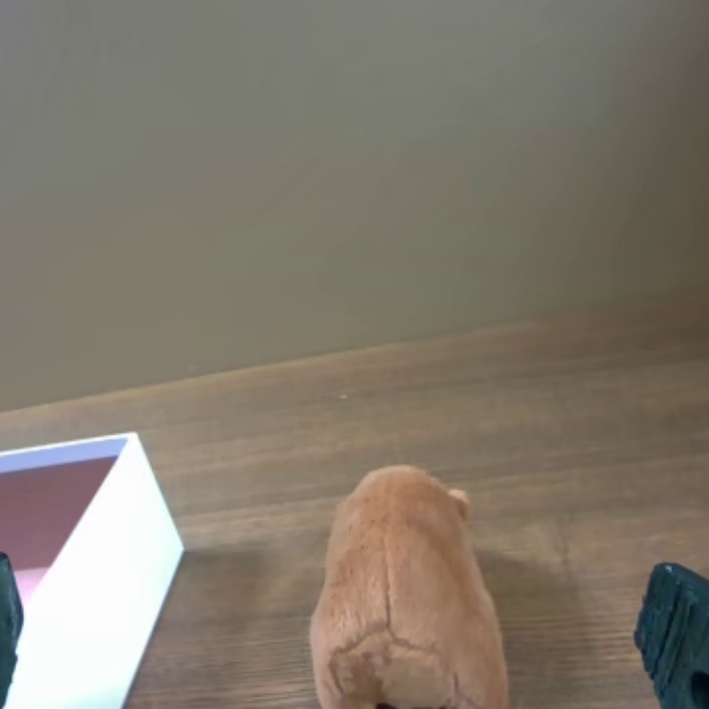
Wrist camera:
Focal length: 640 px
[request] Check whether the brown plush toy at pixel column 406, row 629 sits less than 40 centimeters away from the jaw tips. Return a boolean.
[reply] True
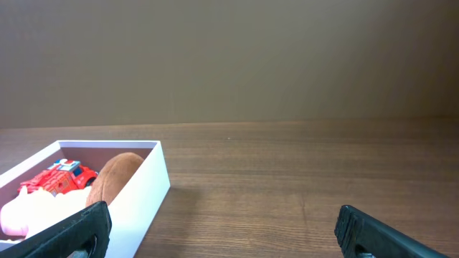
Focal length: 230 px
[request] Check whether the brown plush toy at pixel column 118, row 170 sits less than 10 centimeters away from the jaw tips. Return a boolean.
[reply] False
